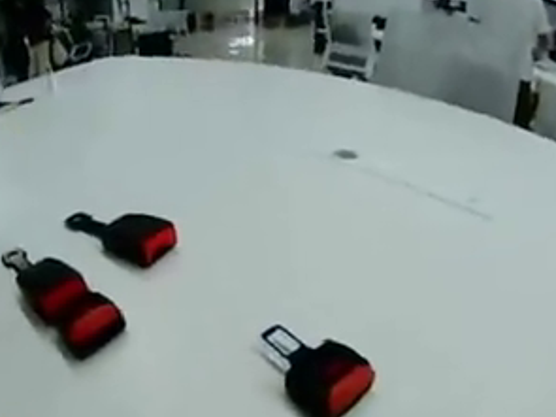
real distance point (470, 246) to point (445, 265) ... 0.059 meters.
point (368, 250)–point (0, 336) distance ... 0.369 meters.
distance camera to point (368, 250) ... 0.409 meters.
point (255, 406) camera depth ... 0.247 meters.
distance camera to point (436, 297) ... 0.349 meters.
point (279, 414) ↔ point (255, 406) distance ... 0.018 meters.
nearer of point (279, 414) and point (470, 246) ... Point (279, 414).
point (445, 265) range from camera ... 0.392 meters.
